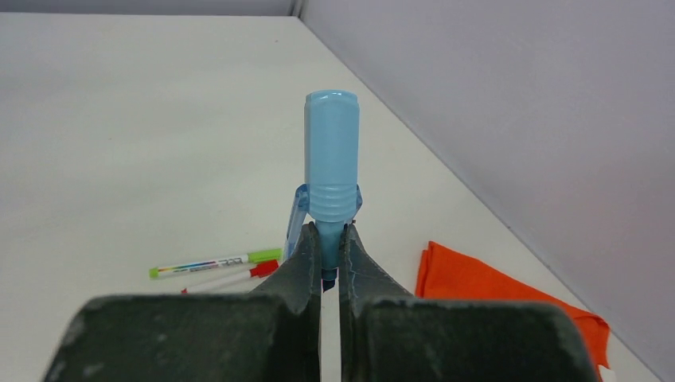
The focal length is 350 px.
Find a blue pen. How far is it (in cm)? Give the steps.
Pixel: (326, 198)
Edges: (301, 185), (359, 193)
Size in the image = sqrt((359 - 301)^2 + (193 - 185)^2) = 59 px
True size: about 2.3 cm
Distance = focal length * true size / size in the image = 350 * 2.3 / 59 = 13.6 cm
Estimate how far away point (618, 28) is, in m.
0.451
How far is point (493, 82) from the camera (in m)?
0.585
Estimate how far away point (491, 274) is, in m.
0.490
